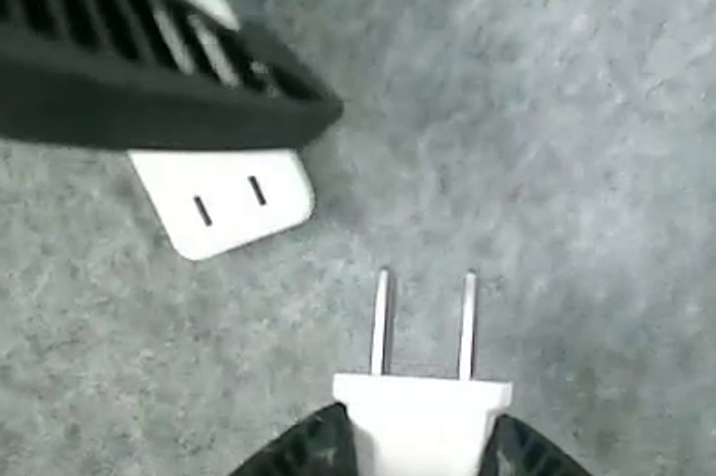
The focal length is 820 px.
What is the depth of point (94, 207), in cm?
18.6
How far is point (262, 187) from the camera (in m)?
0.171
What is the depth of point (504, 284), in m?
0.210
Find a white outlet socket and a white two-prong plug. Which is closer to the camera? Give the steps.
White outlet socket: at (224, 202), depth ≈ 17.1 cm
White two-prong plug: at (418, 411), depth ≈ 11.5 cm
Comparison: 11.5 < 17.1
Closer to the camera: white two-prong plug
